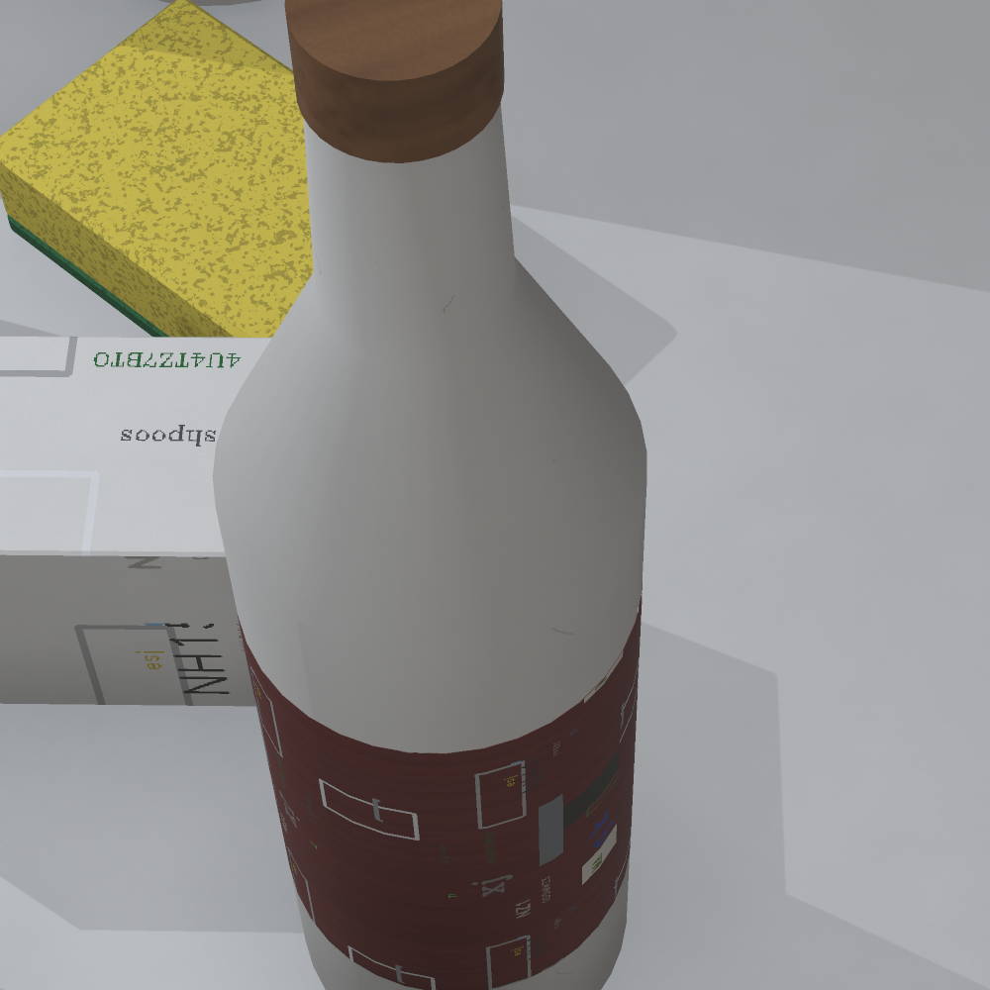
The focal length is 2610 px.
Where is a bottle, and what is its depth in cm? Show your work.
Position in the image: (436, 540)
Edge pixels: (215, 495), (645, 495)
Apparent size = 645 - 215 = 430 px
Actual size: about 7.4 cm
Distance = focal length * actual size / apparent size = 2610 * 7.4 / 430 = 44.9 cm
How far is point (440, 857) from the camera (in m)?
0.501
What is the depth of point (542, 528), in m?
0.429
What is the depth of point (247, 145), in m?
0.696
